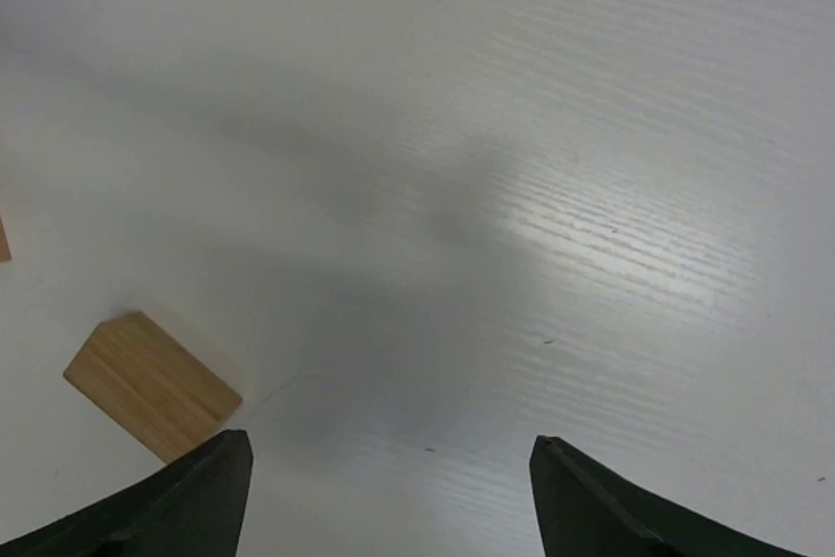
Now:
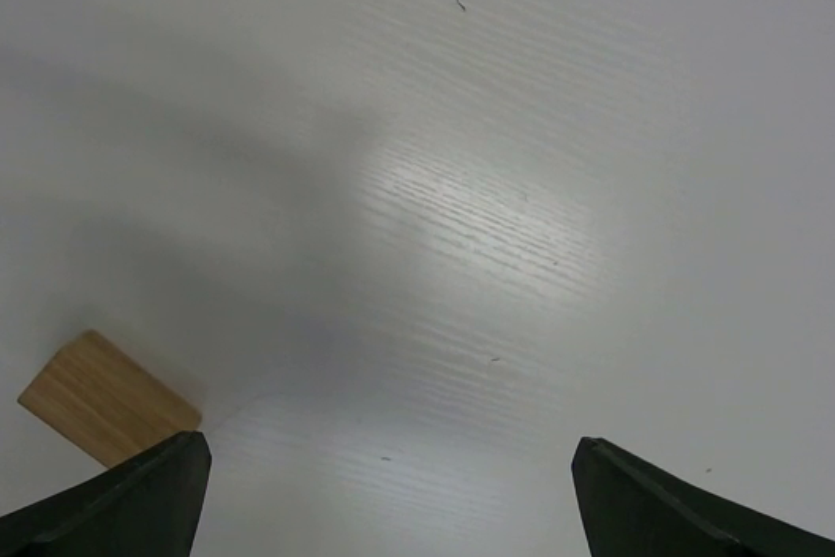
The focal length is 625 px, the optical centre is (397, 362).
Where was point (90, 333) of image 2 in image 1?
[136, 313]
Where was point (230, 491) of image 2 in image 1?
[270, 478]
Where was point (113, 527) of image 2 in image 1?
on the gripper
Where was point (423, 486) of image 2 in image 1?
[471, 482]
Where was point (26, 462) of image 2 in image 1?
[83, 440]
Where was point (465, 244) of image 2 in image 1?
[510, 212]
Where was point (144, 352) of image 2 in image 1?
[186, 332]
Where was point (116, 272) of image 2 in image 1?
[158, 253]
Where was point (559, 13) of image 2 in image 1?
out of view
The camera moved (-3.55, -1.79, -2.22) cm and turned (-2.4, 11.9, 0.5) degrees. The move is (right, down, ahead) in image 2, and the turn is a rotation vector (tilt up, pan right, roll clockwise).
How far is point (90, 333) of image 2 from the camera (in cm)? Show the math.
Match in image 1: (136, 313)
Lens distortion: small
With the camera's turn undone = (136, 313) rotated by (2.4, -11.9, -0.5) degrees = (-36, 282)
Shift in x = -36 - 90 = -126 px
Pixels from centre = -36 - 397 = -433 px
Depth = (focal length · move right - pixels from centre · move ahead) / shift = (625 · (-3.55) - (-433) · (-2.22)) / (-126) = (-2218.75 - 961.26) / (-126) = -3180.01 / (-126) = 25.2 cm
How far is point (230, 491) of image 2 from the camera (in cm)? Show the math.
Match in image 1: (270, 478)
Lens distortion: small
With the camera's turn undone = (270, 478) rotated by (2.4, -11.9, -0.5) degrees = (129, 460)
Shift in x = 129 - 230 = -101 px
Pixels from centre = 129 - 397 = -268 px
Depth = (focal length · move right - pixels from centre · move ahead) / shift = (625 · (-3.55) - (-268) · (-2.22)) / (-101) = (-2218.75 - 594.96) / (-101) = -2813.71 / (-101) = 27.9 cm
